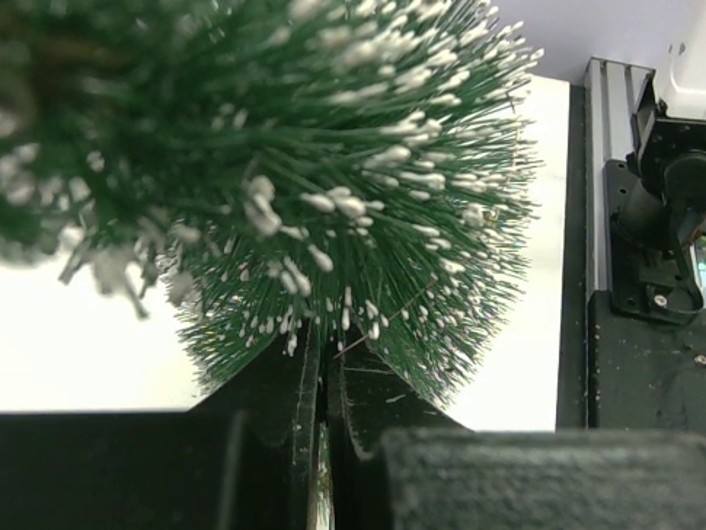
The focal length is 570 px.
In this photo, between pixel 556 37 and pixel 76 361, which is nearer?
pixel 76 361

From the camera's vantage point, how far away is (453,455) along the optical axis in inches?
1.31

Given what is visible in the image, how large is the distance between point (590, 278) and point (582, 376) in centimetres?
10.0

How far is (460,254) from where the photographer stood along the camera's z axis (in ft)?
0.380

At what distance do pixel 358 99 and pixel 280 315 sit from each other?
48mm

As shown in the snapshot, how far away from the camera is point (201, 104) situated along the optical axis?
8.5 centimetres

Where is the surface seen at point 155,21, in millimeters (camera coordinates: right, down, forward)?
(-29, -35, 79)

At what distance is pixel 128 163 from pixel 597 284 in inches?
18.99

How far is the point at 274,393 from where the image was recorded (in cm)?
8.5

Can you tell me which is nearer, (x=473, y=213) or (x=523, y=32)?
(x=473, y=213)

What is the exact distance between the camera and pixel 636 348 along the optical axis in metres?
0.460

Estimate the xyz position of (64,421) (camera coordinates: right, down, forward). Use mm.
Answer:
(-17, 9, 33)

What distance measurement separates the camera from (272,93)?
0.090 metres

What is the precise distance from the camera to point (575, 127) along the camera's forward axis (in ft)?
2.143

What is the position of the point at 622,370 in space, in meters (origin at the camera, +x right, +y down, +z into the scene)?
(0.204, 0.080, 0.446)

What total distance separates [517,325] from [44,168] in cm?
43.4

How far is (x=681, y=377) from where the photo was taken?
445 mm

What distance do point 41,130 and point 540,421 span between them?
406mm

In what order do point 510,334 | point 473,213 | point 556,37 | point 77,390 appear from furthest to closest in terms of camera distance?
point 556,37 → point 510,334 → point 77,390 → point 473,213

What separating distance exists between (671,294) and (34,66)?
20.33 inches

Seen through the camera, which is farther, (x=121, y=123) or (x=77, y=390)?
(x=77, y=390)

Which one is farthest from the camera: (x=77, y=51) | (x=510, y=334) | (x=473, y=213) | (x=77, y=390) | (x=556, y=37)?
(x=556, y=37)

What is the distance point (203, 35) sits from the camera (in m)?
0.083
